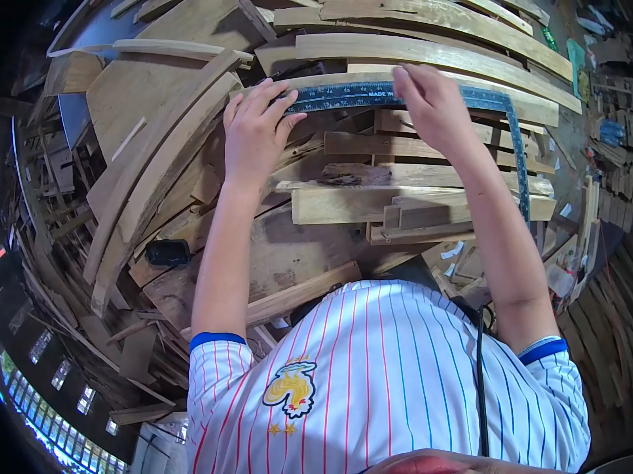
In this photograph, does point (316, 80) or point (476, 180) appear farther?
point (316, 80)

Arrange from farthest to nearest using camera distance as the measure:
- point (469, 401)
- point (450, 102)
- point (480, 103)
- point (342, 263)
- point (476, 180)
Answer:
point (342, 263) → point (480, 103) → point (476, 180) → point (450, 102) → point (469, 401)

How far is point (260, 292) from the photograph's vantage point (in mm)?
504

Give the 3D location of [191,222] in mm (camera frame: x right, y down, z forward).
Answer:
(-256, -29, 450)

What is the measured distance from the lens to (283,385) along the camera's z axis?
0.690ft

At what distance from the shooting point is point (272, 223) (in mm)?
447

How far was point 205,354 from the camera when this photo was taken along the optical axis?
27.1 cm

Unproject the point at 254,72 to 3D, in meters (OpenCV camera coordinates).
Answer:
(-0.120, -0.294, 0.355)

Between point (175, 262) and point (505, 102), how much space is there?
729 millimetres

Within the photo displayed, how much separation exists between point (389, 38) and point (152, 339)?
2088 millimetres

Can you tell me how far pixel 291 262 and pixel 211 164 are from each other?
0.243 metres

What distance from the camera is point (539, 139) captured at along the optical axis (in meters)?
1.099

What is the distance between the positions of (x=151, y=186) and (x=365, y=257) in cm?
44.3

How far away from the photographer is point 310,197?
0.357 meters

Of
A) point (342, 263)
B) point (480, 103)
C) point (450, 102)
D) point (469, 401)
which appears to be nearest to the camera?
point (469, 401)

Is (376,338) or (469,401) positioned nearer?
(469,401)

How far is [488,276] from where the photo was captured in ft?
0.902

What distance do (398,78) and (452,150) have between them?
10.6 centimetres

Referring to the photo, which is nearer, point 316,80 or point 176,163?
point 316,80

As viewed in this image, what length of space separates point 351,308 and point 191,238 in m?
0.349

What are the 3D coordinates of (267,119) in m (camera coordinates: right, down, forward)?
(-0.064, -0.147, 0.278)

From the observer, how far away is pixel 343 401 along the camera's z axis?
0.178 meters

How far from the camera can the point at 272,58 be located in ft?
1.073
